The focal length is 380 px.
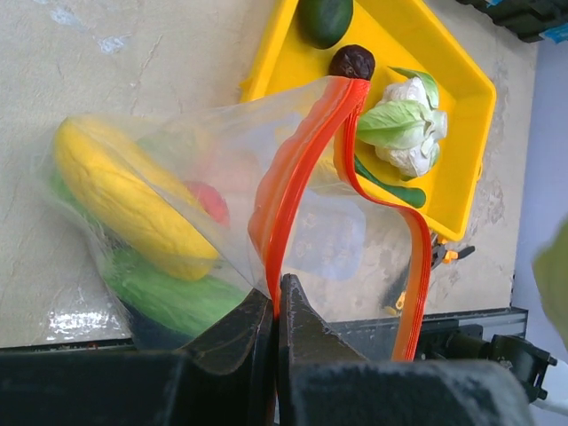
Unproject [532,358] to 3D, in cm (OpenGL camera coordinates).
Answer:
(33.4, -19.5, -49.5)

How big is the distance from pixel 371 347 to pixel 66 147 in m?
0.437

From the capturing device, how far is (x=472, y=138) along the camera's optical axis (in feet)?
1.838

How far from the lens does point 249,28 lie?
1.296ft

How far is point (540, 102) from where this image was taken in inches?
31.83

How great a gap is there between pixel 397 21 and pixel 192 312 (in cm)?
43.3

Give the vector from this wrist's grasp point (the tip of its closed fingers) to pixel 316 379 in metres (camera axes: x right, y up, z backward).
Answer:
(0.003, 0.011, 0.117)

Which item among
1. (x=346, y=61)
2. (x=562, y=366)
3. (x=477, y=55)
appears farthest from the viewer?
(x=477, y=55)

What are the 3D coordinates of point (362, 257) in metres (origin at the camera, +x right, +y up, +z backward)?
(0.105, -0.060, -0.507)

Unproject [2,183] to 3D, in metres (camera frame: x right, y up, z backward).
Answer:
(-0.207, 0.022, -0.288)

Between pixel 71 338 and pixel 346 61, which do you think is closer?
pixel 71 338

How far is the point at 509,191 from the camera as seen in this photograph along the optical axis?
732 millimetres

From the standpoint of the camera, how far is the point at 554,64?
796 millimetres

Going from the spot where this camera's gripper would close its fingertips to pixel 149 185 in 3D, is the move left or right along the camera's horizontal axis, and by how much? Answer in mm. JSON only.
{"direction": "left", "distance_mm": 81}

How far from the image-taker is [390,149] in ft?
1.425

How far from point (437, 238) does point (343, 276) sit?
199 mm

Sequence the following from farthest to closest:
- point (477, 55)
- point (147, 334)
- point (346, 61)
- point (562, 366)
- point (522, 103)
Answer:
1. point (522, 103)
2. point (477, 55)
3. point (562, 366)
4. point (346, 61)
5. point (147, 334)

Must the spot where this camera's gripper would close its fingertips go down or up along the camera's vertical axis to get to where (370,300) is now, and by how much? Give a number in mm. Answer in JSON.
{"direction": "down", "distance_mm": 95}

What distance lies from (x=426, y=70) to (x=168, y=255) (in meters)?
0.480

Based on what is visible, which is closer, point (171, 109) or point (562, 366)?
point (171, 109)

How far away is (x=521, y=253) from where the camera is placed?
0.806m

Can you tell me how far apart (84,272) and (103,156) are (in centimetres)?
12.4

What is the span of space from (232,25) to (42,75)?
7.01 inches

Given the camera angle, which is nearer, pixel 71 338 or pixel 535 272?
pixel 71 338

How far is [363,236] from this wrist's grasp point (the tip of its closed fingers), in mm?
374

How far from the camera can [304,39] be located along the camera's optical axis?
0.429m

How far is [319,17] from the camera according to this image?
38.4 cm
